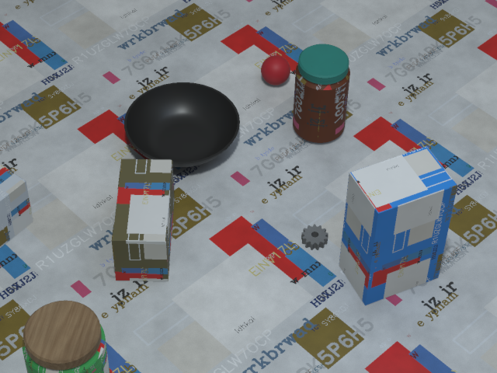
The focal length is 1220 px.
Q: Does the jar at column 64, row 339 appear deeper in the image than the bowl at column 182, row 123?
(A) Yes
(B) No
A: (B)
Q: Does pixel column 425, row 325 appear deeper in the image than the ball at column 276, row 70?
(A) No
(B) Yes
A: (A)
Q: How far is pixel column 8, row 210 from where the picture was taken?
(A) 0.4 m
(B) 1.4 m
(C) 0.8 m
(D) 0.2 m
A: (B)
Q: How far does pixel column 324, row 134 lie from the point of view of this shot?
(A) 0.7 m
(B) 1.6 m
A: (B)
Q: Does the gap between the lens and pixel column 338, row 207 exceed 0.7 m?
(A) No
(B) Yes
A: (B)
